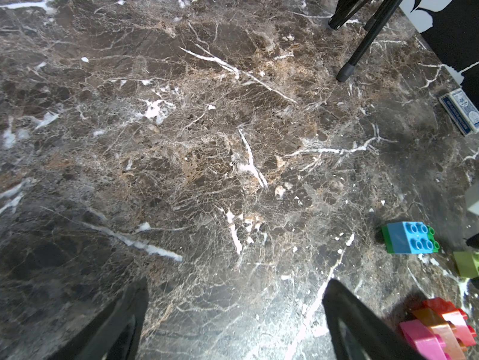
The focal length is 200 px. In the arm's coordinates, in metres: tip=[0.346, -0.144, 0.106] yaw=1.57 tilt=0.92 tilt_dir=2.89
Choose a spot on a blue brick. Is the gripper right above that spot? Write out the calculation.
Blue brick: at (409, 233)
Where the gripper would land: (199, 279)
Error right in the image: about 0.223 m
Error up in the image: about 0.040 m
Image right, in the arm's axes = (cos(yaw), sin(yaw)) = (cos(1.57), sin(1.57)) = (0.001, 1.000)
Image up, in the arm's axes = (-sin(yaw), cos(yaw)) = (-1.000, 0.001)
Move = error right * image right + error up * image up = 0.223 * (0.001, 1.000) + 0.040 * (-1.000, 0.001) = (-0.040, 0.223) m
Goal = tip + move = (0.346, -0.144) + (-0.040, 0.223) = (0.306, 0.079) m
Distance to move = sqrt((-0.040)^2 + 0.223^2) = 0.227 m
Lined up (within 0.02 m)? 0.227 >= 0.02, so no
